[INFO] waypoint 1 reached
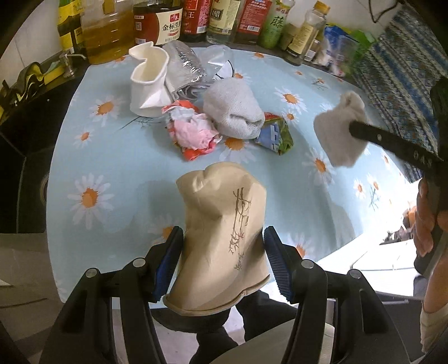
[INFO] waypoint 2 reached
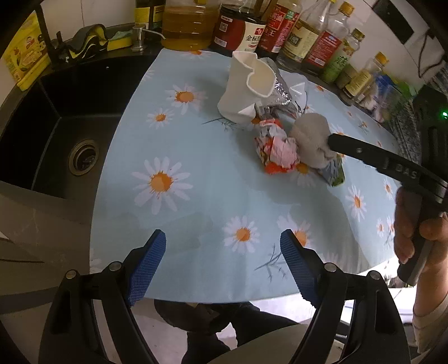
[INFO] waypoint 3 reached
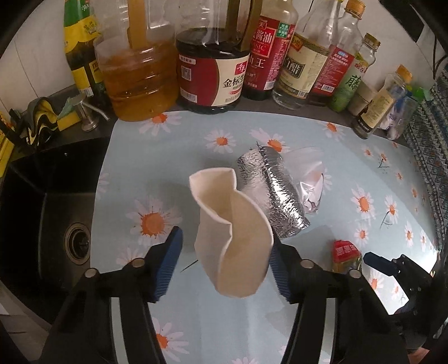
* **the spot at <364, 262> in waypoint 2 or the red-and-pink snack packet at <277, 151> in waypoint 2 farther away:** The spot at <364, 262> in waypoint 2
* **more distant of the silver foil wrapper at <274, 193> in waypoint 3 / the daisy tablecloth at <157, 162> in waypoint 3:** The daisy tablecloth
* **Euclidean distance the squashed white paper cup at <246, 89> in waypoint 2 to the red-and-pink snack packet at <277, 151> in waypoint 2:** 7 cm
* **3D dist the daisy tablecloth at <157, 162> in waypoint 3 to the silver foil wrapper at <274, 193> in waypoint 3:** 15 cm
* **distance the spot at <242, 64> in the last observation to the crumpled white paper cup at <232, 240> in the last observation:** 20 cm
